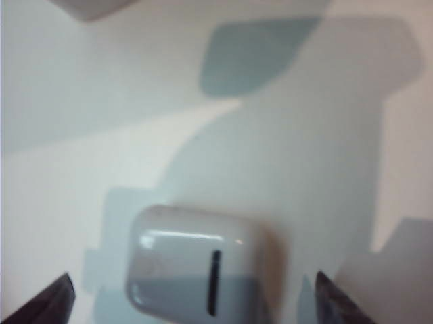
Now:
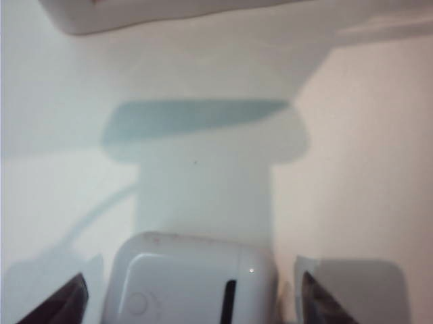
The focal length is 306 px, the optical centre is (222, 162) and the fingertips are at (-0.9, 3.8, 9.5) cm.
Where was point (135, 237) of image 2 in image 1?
[144, 210]
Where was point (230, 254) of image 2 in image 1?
[218, 224]
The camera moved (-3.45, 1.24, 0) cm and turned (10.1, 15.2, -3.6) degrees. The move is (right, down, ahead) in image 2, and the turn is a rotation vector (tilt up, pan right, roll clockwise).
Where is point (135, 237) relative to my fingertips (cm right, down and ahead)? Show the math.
Match in image 1: (144, 210)
Lens distortion: small
Without the rotation = (144, 210) rotated by (-10.1, -15.2, 3.6) degrees = (37, 268)
Shift in x = 37 - 135 = -98 px
Pixels from centre = 37 - 222 = -185 px
Depth = (focal length * move right - pixels from centre * move ahead) / shift = (306 * (-3.45) - (-185) * 0) / (-98) = (-1055.7 - 0) / (-98) = -1055.7 / (-98) = 10.8 cm
Right of the camera = (x - centre x) * depth / focal length = (135 - 222) * 10.8 / 306 = -3.1 cm
Down from the camera = (y - centre y) * depth / focal length = (237 - 162) * 10.8 / 306 = 2.6 cm
From the fingertips = (right, down, depth) - fingertips = (-3.1, 2.6, 10.8) - (-0.9, 3.8, 9.5) = (-2.2, -1.2, 1.3) cm
Between the fingers? no
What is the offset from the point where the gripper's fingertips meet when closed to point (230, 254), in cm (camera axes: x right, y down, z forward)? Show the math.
Match in image 1: (218, 224)
Lens distortion: small
Without the rotation = (218, 224) rotated by (-10.1, -15.2, 3.6) degrees = (126, 284)
Shift in x = 126 - 230 = -104 px
Pixels from centre = 126 - 222 = -96 px
Depth = (focal length * move right - pixels from centre * move ahead) / shift = (306 * (-3.45) - (-96) * 0) / (-104) = (-1055.7 - 0) / (-104) = -1055.7 / (-104) = 10.2 cm
Right of the camera = (x - centre x) * depth / focal length = (230 - 222) * 10.2 / 306 = 0.3 cm
Down from the camera = (y - centre y) * depth / focal length = (254 - 162) * 10.2 / 306 = 3.1 cm
From the fingertips = (right, down, depth) - fingertips = (0.3, 3.1, 10.2) - (-0.9, 3.8, 9.5) = (1.2, -0.7, 0.7) cm
Between the fingers? maybe
